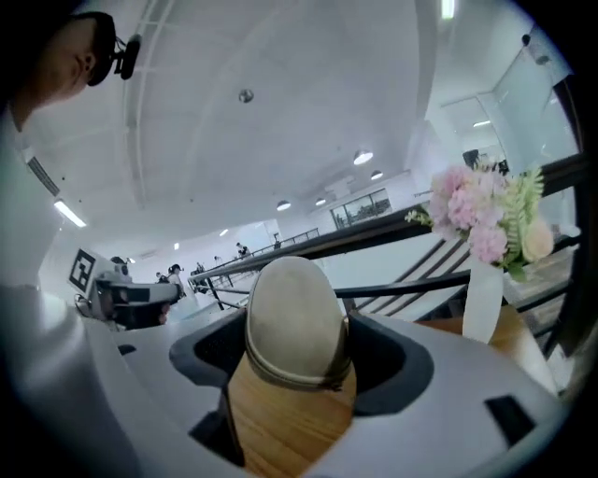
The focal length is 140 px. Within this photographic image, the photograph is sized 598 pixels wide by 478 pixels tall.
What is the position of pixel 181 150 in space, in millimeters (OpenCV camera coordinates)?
(-2268, -1785, 2024)

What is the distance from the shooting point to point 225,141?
7.840 feet

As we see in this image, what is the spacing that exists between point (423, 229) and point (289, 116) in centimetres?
331.7

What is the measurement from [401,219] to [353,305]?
214.7cm

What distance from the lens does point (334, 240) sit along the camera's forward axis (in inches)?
17.65

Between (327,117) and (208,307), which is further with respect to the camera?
(327,117)

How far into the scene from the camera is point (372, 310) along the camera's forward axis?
70.93 inches

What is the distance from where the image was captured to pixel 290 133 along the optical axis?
2.82 meters

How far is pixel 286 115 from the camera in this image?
2.31 m

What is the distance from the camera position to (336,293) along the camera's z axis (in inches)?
20.76

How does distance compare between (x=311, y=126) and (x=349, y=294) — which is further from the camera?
(x=311, y=126)

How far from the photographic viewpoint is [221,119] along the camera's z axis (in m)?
1.89

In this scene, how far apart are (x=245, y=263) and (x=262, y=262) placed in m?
0.18

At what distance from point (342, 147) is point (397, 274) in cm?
395.4

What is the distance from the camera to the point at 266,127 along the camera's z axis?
247.3 cm

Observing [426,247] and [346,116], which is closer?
[426,247]

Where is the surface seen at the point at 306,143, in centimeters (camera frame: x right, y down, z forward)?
(24.1, -260.4, 329.9)
